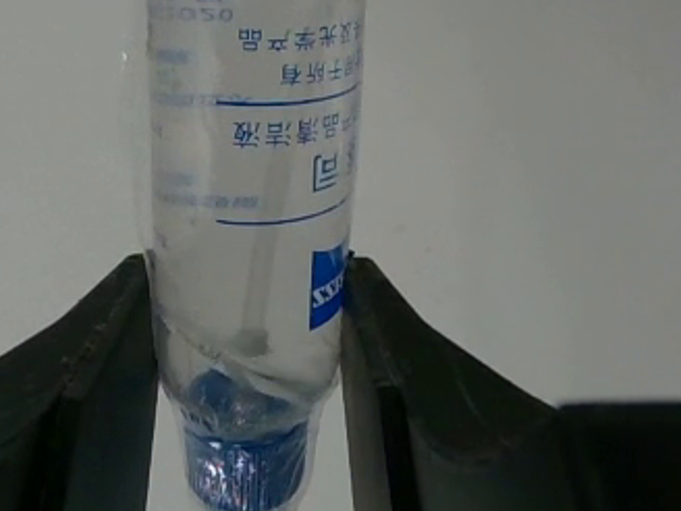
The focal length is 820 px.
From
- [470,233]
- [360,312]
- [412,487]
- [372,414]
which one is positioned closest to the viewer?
[412,487]

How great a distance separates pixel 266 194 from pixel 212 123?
0.042ft

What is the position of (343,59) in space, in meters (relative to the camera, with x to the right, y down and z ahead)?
(0.000, -0.028, 0.114)

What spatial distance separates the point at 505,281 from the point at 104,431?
1.245 ft

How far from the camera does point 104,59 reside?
0.468 m

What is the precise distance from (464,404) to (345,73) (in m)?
0.054

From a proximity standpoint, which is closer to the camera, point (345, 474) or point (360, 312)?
point (360, 312)

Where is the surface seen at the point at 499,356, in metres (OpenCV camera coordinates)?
(0.087, 0.054, 0.464)

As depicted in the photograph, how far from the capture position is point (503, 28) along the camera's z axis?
43.4 centimetres

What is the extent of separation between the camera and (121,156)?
47.6cm

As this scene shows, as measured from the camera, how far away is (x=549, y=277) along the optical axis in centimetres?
45.3

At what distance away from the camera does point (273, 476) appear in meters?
0.144

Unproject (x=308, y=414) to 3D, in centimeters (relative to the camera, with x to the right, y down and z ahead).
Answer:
(-0.6, 2.6, 13.9)

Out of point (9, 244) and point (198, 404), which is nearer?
point (198, 404)

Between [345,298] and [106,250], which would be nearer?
[345,298]

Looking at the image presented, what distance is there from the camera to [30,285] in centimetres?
49.7

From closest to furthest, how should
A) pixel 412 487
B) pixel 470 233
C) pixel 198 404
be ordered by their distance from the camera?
pixel 412 487
pixel 198 404
pixel 470 233

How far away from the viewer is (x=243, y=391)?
0.431 ft

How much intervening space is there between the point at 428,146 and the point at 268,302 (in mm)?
337

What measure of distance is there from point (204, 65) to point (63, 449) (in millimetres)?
54

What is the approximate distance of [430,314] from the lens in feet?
1.531

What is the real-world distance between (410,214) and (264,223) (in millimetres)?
344

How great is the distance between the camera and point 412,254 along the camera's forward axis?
1.516 feet
